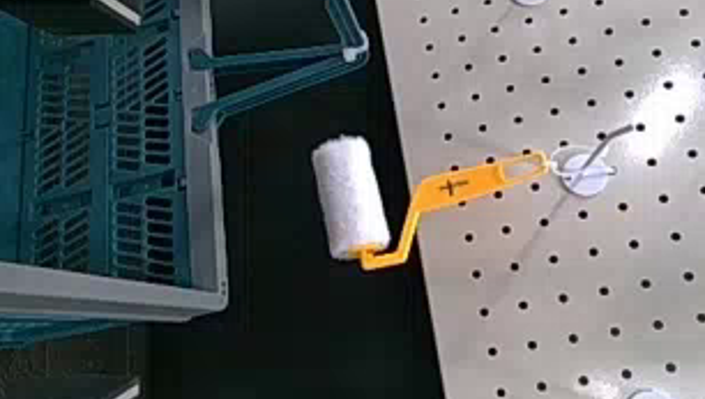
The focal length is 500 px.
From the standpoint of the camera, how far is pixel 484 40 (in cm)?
42.5

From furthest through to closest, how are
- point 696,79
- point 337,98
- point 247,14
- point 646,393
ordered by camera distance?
point 247,14
point 337,98
point 696,79
point 646,393

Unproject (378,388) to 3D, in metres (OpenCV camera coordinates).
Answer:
(0.021, 0.148, 0.386)

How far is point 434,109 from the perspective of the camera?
421mm

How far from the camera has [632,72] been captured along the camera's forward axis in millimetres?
383

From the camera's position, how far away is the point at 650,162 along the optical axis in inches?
14.44

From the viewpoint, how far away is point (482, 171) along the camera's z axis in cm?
34.3

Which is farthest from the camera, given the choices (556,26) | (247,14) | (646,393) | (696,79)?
(247,14)

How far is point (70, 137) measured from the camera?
37.1cm

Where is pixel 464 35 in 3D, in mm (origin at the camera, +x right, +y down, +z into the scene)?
(98, -143, 432)

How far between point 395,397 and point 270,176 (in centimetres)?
22.0

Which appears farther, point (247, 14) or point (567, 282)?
point (247, 14)

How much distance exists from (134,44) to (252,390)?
0.284m

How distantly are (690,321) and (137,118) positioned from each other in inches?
16.14

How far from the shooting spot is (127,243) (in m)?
0.333

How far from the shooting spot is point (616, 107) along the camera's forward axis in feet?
1.245

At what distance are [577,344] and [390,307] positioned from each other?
141 mm

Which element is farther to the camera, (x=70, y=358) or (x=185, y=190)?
(x=70, y=358)

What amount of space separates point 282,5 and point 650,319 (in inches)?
16.99

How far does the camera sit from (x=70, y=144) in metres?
0.369

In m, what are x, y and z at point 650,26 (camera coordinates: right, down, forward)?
(0.240, -0.139, 0.388)

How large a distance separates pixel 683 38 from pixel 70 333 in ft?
1.593
